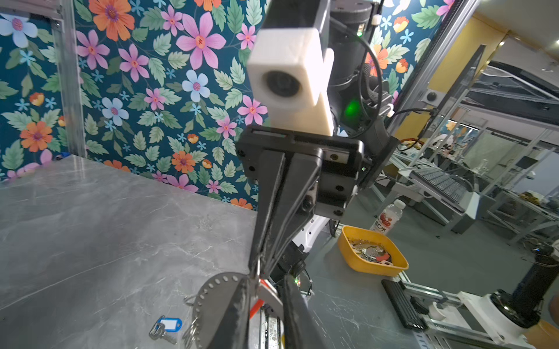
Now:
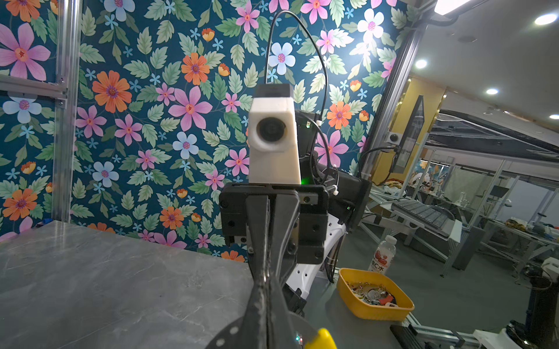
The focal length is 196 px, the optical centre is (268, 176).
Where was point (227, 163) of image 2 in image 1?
[240, 110]
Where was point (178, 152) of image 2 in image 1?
[188, 93]
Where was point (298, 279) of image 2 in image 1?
[302, 236]
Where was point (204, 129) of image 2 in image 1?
[216, 69]
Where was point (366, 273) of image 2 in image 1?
[368, 232]
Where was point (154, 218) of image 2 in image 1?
[166, 160]
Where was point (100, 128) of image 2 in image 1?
[104, 59]
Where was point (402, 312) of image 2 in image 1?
[396, 270]
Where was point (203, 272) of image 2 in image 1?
[214, 216]
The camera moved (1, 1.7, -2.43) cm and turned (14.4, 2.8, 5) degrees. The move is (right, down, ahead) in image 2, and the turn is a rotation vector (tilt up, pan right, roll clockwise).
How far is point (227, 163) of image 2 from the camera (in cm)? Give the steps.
Match in image 1: (240, 110)
Lens distortion: small
Without the rotation = (240, 110) rotated by (-14.4, -2.8, -5) degrees = (228, 164)
Shift in x = 228 - 227 = 1 px, too small to triangulate
Depth by eye ≈ 71.6 cm
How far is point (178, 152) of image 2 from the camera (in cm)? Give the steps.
Match in image 1: (188, 93)
Lens distortion: small
Without the rotation = (188, 93) rotated by (-14.4, -2.8, -5) degrees = (178, 153)
Shift in y = 153 - 152 = 1 px, too small to triangulate
Depth by eye ≈ 69.6 cm
